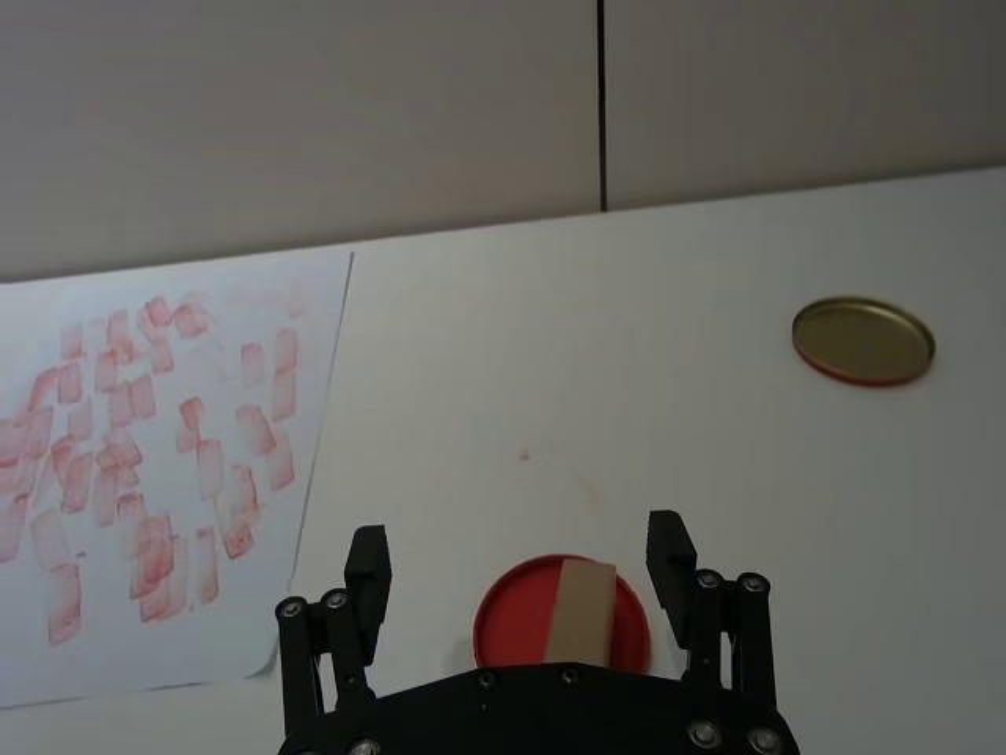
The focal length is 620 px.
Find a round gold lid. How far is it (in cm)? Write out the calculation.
Position in the image: (863, 340)
Opposite edges: (793, 342), (934, 342)
Span in the image = 934 - 793 = 141 px
Real span ≈ 6.8 cm
Depth = focal length · real span / span in the image = 620 · 6.8 / 141 = 29.9 cm
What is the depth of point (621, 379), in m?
0.327
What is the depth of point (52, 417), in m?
0.354
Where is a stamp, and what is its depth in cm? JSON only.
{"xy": [577, 615], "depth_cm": 21.2}
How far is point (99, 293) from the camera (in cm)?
44.2
